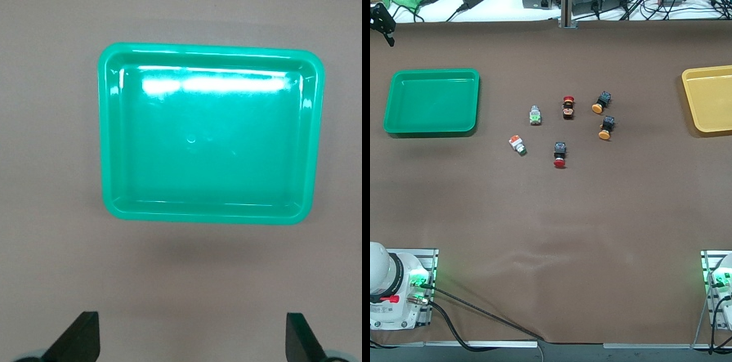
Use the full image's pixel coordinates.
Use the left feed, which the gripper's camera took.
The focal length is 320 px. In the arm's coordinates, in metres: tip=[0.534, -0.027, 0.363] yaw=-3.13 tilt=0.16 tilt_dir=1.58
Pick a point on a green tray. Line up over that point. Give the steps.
Green tray: pixel (207, 51)
Where the gripper would land: (207, 183)
Gap right in the image ≈ 0.005 m
Gap up in the image ≈ 0.197 m
Image right, in the arm's axes = (cos(yaw), sin(yaw)) = (cos(-3.13), sin(-3.13)) = (-1.000, -0.012)
Image up, in the arm's axes = (-sin(yaw), cos(yaw)) = (0.012, -1.000)
Move = gap right × image right + gap up × image up = 0.005 × (-1.000, -0.012) + 0.197 × (0.012, -1.000) = (-0.003, -0.197) m
Target = tip + move = (0.534, -0.027) + (-0.003, -0.197) = (0.531, -0.224) m
Length of the move = √((-0.003)² + (-0.197)²) = 0.197 m
Lined up before the move (within 0.02 m)? 0.197 ≥ 0.02, so no
